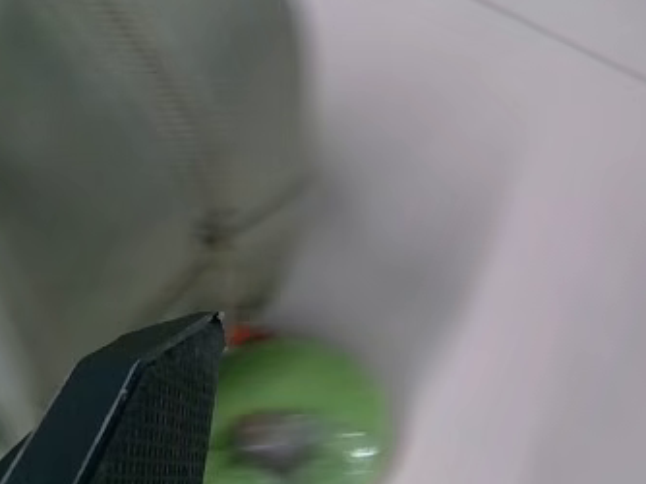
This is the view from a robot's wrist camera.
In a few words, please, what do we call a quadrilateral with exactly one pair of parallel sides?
A trapezoid (or trapezium)
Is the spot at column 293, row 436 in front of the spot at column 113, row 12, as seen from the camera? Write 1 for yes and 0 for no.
0
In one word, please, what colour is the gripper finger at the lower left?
Black
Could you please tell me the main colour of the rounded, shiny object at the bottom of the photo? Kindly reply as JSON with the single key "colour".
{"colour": "green"}
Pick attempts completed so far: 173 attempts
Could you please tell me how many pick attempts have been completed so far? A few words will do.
173 attempts
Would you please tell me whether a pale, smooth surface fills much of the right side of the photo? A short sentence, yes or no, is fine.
Yes, a pale, smooth surface fills much of the right side.
